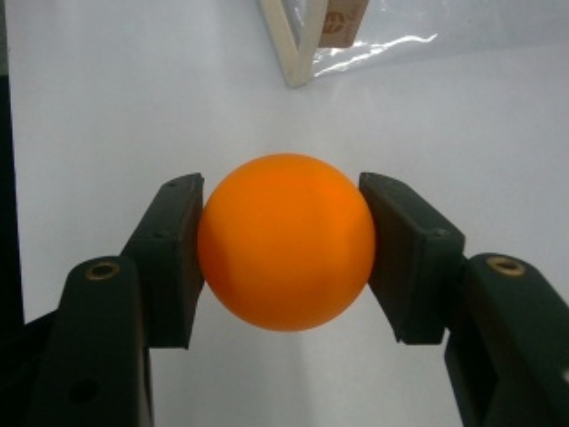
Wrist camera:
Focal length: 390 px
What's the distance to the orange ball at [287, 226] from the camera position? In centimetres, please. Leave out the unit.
8.7

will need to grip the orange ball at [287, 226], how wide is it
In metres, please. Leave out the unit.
0.042

